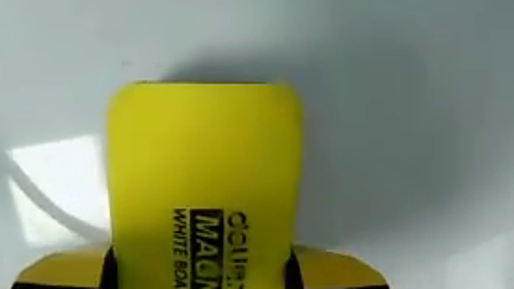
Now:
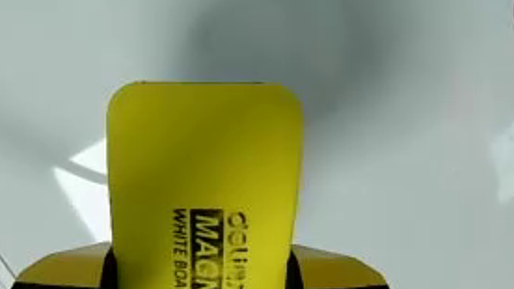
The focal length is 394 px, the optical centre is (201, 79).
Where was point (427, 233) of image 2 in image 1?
[76, 146]
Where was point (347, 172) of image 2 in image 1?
out of view
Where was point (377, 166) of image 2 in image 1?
[21, 6]
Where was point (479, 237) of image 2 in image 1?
hidden
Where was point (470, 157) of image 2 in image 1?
[169, 49]
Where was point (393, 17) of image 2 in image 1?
out of view
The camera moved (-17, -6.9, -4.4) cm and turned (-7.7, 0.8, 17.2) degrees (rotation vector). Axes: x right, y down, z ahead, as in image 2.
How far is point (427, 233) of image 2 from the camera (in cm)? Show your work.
Same point in image 1: (76, 146)
Lens distortion: too large to triangulate
Estimated depth ≈ 18.5 cm
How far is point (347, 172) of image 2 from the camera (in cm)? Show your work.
Same point in image 1: out of view, so can't triangulate
Estimated depth ≈ 18.1 cm
